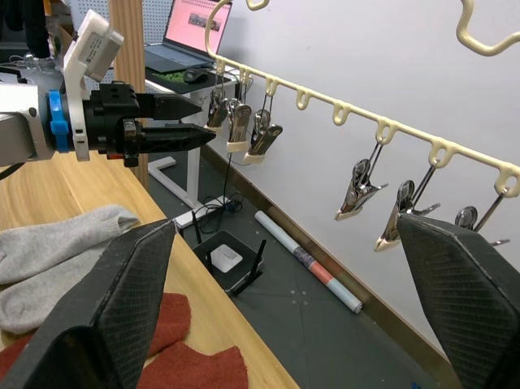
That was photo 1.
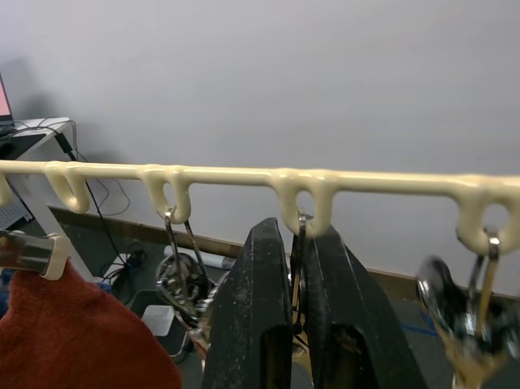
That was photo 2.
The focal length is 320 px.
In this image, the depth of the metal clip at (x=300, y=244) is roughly 85 millimetres.
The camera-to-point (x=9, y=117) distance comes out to 1003 millimetres.
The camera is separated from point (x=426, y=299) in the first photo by 88 millimetres.
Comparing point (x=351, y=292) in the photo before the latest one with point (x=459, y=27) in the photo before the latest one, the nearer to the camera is point (x=459, y=27) in the photo before the latest one.
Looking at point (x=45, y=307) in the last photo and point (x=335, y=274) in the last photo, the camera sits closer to point (x=335, y=274) in the last photo.
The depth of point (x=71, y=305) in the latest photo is 166 millimetres.
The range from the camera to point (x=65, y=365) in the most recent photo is 166 millimetres.
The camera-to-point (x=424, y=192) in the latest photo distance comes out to 73 millimetres.
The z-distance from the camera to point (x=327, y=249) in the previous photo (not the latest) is 1280 millimetres.
